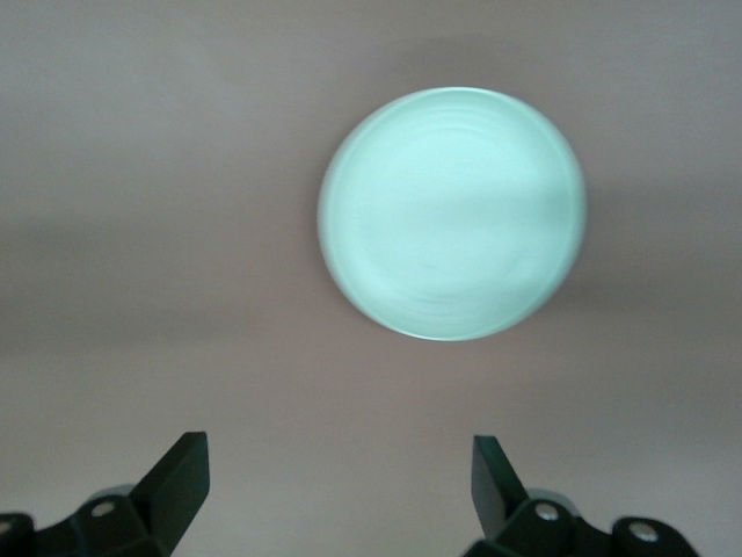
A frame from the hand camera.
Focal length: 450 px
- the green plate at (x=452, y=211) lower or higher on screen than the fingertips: higher
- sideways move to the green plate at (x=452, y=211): right 0.085 m
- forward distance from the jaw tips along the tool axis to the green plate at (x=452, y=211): 0.258 m
